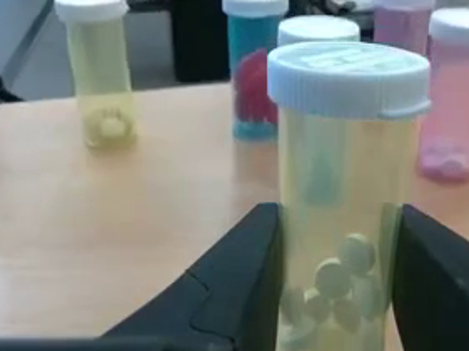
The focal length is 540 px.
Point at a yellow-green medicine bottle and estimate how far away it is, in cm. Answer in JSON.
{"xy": [89, 9], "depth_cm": 19.7}
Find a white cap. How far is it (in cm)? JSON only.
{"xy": [337, 79], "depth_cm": 8.5}
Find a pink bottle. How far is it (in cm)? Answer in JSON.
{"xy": [468, 30], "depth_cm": 17.5}
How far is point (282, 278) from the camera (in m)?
0.10
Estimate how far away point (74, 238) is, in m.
0.17
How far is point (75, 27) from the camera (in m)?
0.20
